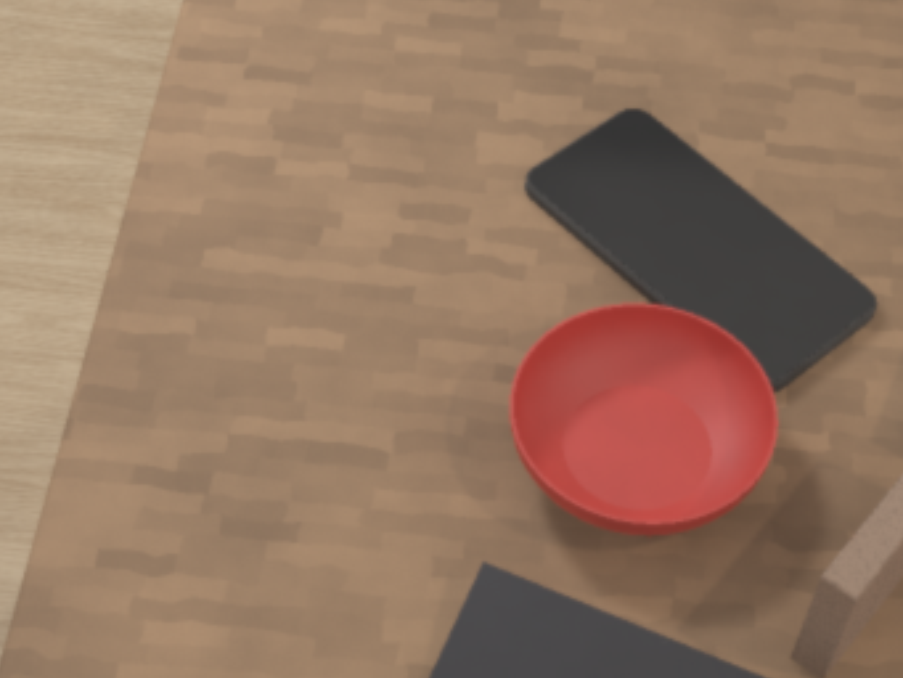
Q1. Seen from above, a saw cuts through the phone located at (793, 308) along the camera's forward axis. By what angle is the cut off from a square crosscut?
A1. 49°

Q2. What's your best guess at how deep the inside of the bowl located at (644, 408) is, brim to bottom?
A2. 2.6 cm

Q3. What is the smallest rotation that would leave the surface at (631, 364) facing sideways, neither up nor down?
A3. 59°

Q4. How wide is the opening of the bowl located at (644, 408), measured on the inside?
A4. 10.2 cm

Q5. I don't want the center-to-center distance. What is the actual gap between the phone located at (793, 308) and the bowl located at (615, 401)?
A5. 1.3 cm

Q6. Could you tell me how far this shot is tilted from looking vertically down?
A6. 37°

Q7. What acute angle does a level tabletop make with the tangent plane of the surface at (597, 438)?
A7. 0°

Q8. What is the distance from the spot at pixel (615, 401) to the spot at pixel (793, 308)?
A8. 9.0 cm

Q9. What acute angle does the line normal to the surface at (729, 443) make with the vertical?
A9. 29°

